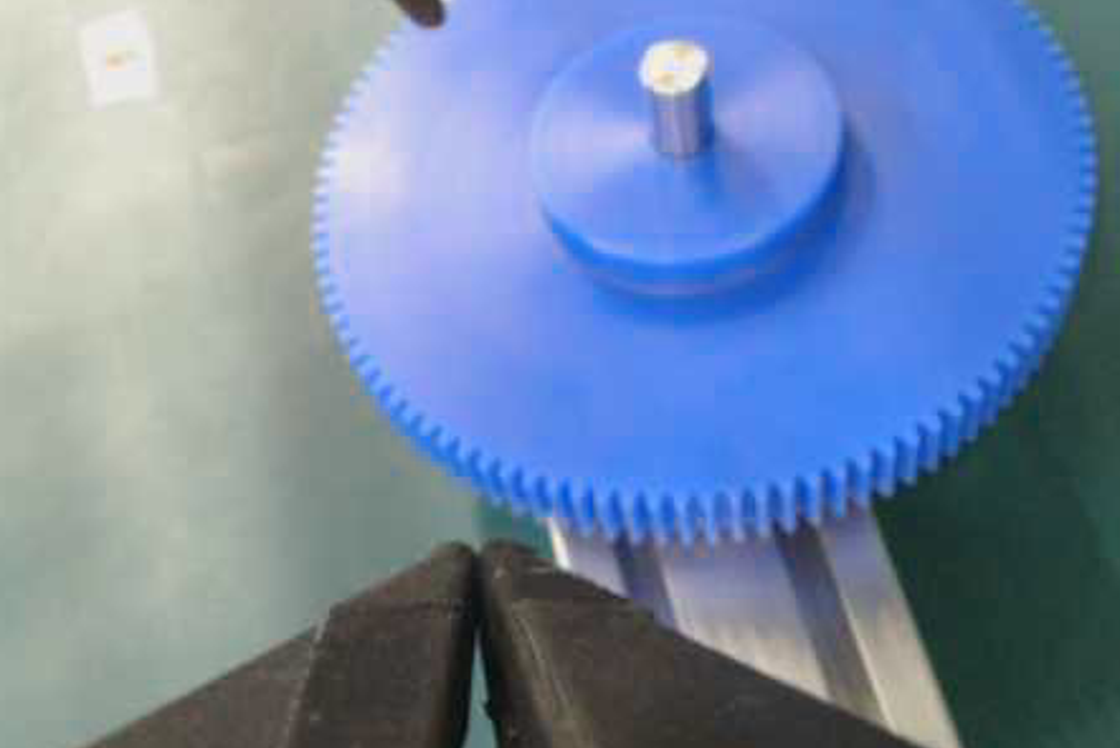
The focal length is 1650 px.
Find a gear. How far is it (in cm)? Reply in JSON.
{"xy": [723, 366], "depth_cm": 28.1}
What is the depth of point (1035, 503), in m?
0.322
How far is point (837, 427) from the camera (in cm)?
27.3
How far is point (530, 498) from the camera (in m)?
0.281
